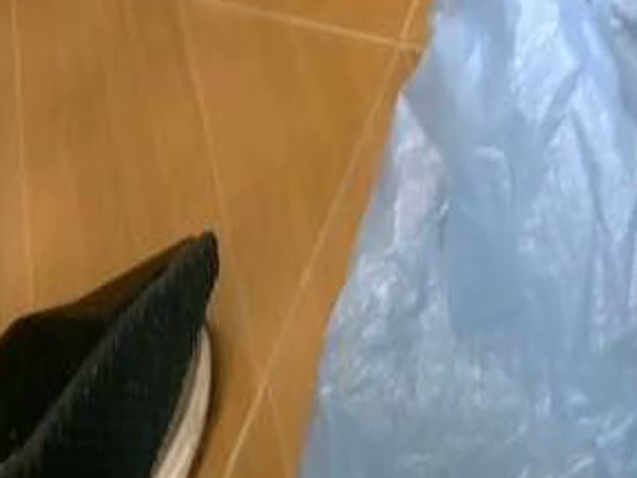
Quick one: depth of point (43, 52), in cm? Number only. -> 62.1
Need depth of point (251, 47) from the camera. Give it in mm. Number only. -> 539
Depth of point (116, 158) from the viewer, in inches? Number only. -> 21.4
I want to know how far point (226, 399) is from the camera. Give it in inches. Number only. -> 17.0
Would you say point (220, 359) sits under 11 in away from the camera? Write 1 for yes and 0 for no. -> 0
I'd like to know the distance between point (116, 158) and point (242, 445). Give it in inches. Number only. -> 8.2
